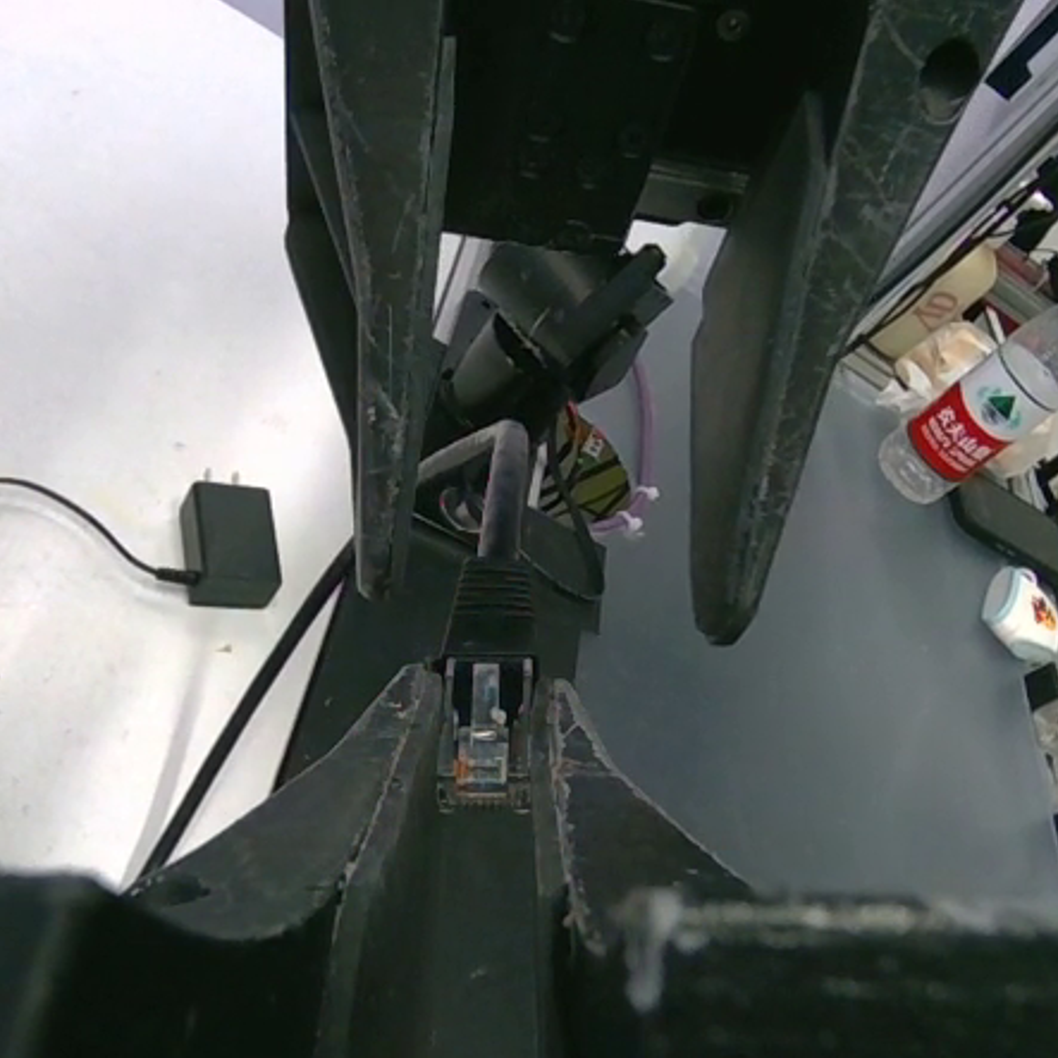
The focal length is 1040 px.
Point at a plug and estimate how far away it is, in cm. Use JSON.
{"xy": [223, 514], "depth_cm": 44.1}
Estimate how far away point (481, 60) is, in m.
0.16
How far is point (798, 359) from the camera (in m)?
0.14
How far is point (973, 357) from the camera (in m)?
0.92
